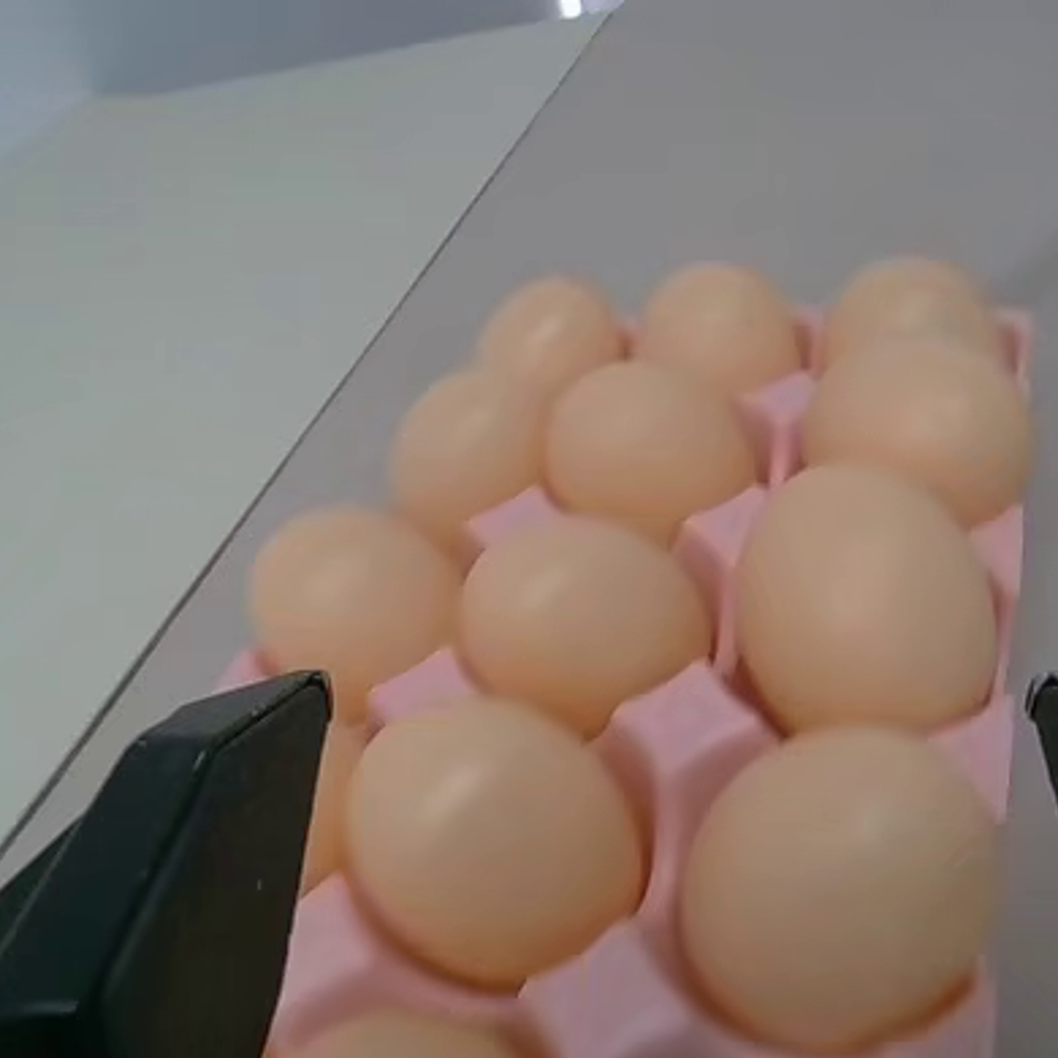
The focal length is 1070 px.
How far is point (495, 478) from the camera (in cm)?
21.2
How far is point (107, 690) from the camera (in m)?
0.257
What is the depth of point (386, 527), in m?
0.201
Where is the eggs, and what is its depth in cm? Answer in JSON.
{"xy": [864, 590], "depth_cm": 15.1}
